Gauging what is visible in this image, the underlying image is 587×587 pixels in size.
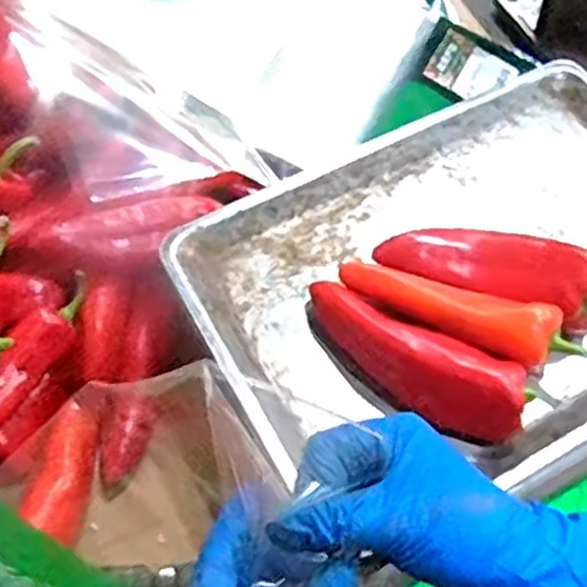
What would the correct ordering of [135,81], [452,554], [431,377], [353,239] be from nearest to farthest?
[452,554] → [431,377] → [353,239] → [135,81]

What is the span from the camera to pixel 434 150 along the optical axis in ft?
1.798

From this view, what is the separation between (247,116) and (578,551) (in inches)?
19.16

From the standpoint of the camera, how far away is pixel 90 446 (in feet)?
1.796

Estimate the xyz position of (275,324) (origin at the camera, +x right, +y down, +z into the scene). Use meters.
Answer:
(-0.011, 0.019, 0.486)

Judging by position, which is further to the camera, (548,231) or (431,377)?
(548,231)

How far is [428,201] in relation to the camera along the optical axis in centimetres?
53.2

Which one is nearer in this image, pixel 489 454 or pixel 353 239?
pixel 489 454

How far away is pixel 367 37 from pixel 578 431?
441mm

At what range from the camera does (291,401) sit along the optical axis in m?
0.456

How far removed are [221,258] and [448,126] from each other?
0.621 feet

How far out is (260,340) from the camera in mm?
479

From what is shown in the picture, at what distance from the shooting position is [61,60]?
58.4 centimetres

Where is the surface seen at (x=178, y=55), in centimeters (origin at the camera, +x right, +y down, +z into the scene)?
(-9.9, -20.5, 67.5)

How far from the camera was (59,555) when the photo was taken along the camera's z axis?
48.0cm

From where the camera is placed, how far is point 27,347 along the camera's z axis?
514 mm

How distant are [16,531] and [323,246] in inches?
10.07

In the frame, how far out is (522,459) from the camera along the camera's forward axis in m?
0.431

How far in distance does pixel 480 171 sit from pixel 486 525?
0.292 m

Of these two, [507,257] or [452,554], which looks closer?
[452,554]

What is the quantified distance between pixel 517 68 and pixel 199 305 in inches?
15.72

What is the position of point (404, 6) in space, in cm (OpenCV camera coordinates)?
(10.4, -26.9, 72.2)

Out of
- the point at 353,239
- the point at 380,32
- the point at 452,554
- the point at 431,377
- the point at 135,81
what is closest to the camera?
the point at 452,554
